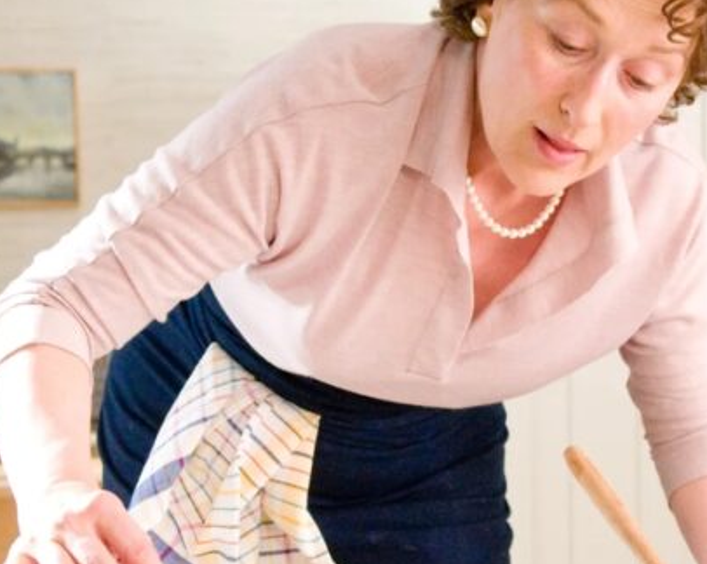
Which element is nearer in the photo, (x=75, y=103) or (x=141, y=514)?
(x=141, y=514)

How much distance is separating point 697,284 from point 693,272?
16mm

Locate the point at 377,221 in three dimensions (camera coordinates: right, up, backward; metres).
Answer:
(0.02, 0.06, -1.64)

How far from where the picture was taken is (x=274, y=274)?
168cm

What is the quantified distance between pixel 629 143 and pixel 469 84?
0.18 m

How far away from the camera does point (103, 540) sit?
120 centimetres

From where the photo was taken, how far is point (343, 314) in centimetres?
166

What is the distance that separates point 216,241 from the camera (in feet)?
5.11

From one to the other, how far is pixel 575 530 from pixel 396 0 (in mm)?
3941

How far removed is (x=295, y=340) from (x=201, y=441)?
0.66 ft

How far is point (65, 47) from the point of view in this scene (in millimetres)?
6609

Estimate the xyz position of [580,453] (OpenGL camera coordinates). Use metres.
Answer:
(0.18, -0.14, -1.35)

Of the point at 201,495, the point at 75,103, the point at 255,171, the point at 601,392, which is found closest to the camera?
the point at 255,171

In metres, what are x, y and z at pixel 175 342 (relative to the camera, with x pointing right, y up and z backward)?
(-0.21, -0.07, -1.98)

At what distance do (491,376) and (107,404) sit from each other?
579mm

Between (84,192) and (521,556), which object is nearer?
(521,556)

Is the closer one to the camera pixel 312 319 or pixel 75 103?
pixel 312 319

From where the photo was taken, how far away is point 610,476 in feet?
10.6

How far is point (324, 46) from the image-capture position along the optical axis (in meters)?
1.61

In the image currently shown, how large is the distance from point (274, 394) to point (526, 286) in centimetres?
32

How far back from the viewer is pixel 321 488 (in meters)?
1.90

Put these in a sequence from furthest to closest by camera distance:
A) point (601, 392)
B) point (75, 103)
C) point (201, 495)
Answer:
1. point (75, 103)
2. point (601, 392)
3. point (201, 495)

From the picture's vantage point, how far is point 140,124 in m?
6.68
